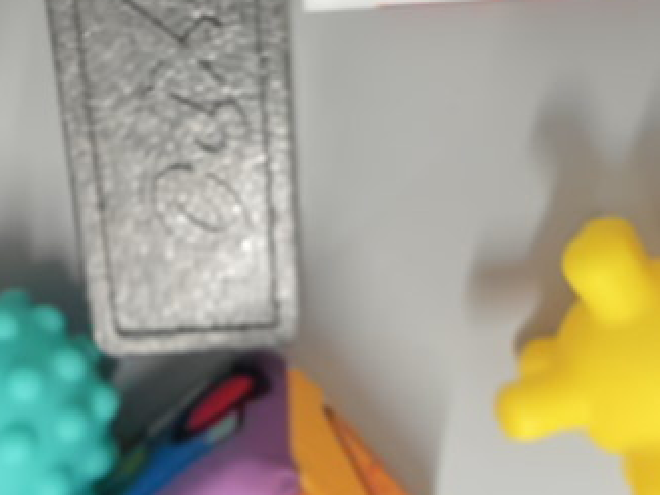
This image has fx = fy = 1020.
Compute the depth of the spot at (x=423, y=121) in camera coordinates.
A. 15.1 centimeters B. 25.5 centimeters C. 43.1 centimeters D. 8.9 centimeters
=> B.
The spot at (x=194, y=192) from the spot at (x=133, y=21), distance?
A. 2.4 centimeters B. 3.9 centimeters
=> B.
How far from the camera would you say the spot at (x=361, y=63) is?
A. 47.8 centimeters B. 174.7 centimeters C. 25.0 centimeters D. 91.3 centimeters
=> C.
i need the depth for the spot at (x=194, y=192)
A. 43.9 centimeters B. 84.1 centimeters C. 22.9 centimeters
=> C.
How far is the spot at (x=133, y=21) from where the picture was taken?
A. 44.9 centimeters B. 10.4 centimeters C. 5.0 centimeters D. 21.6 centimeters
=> D.
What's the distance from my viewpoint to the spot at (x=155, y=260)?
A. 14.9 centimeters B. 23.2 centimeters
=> B.
